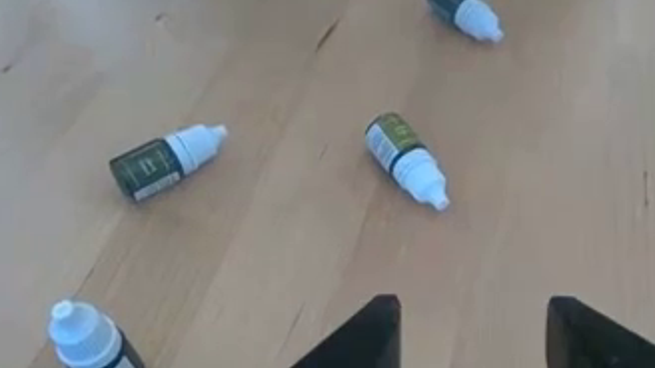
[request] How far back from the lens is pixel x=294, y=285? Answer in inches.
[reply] I'd estimate 9.6 in.
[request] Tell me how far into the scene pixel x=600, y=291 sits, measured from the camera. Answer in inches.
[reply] The depth is 9.2 in.
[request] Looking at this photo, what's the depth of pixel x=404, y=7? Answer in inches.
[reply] Somewhere near 13.7 in.
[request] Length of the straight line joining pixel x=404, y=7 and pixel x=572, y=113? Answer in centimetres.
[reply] Somewhere around 11.0 cm.
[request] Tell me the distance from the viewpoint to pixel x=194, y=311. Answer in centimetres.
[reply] 24.0 cm, roughly.
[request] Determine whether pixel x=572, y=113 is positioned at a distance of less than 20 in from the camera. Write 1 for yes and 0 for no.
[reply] 1
